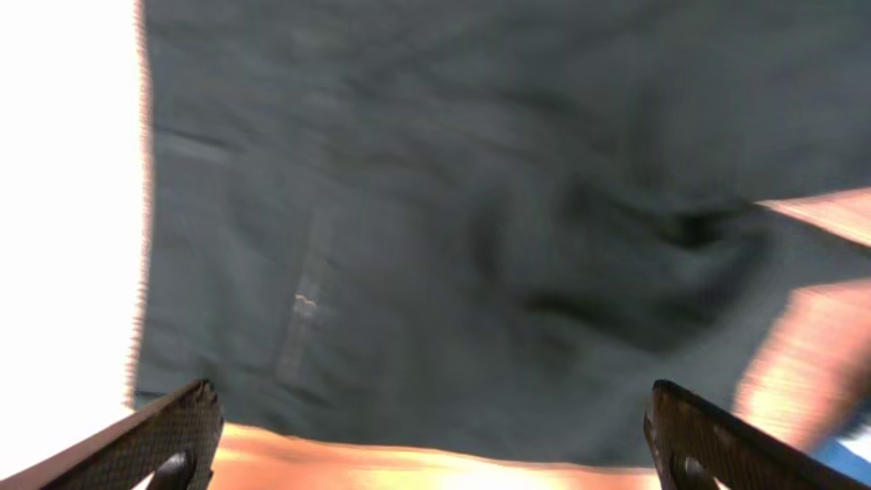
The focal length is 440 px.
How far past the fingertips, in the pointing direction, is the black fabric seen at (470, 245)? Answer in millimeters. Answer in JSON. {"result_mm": 196}
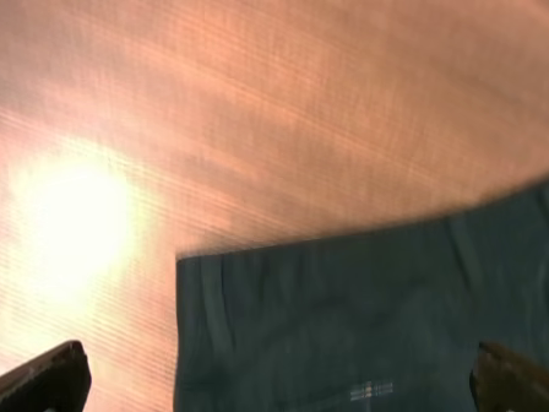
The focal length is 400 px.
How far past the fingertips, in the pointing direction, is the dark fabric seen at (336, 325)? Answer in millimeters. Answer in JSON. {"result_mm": 117}
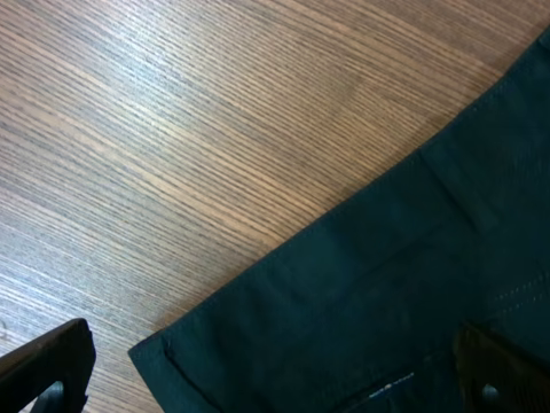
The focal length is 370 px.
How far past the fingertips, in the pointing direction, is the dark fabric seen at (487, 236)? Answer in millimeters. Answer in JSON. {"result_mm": 94}
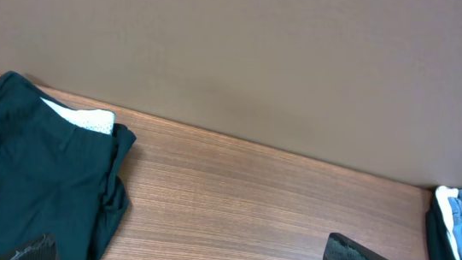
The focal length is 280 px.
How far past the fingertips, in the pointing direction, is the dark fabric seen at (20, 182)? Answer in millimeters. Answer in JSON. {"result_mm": 272}
